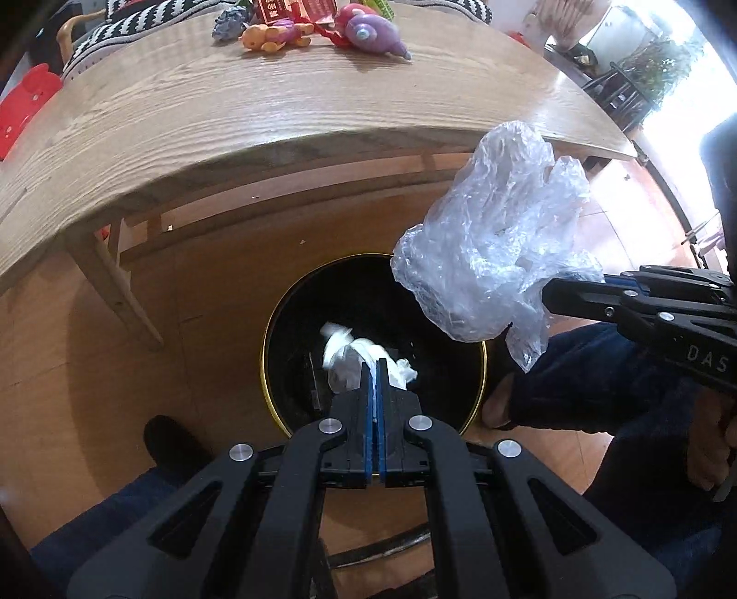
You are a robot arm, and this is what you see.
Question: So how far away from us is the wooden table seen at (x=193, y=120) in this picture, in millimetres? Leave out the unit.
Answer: 123

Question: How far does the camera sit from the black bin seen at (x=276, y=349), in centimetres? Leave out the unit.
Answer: 28.6

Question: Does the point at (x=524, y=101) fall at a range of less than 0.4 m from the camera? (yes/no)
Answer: yes

